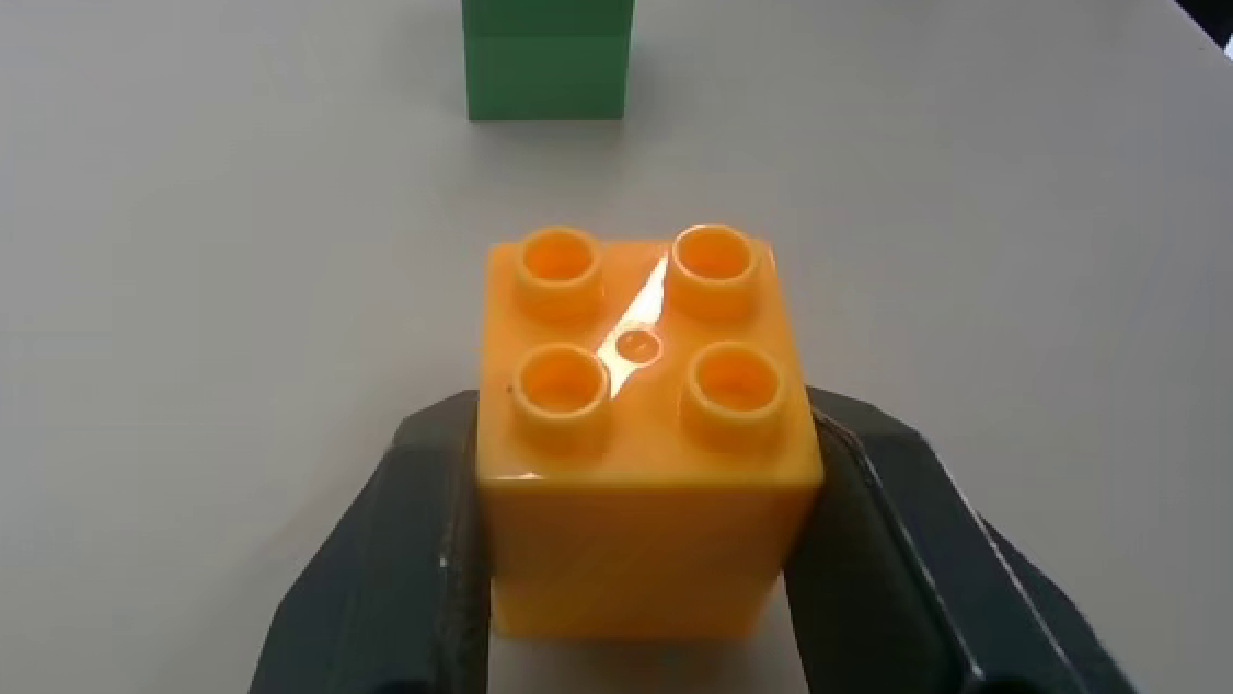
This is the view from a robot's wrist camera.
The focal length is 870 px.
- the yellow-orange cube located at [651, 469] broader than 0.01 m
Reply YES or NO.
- YES
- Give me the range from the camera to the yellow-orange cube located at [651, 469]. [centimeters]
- 7.7 cm
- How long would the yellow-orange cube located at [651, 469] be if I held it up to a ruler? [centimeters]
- 4.3 cm
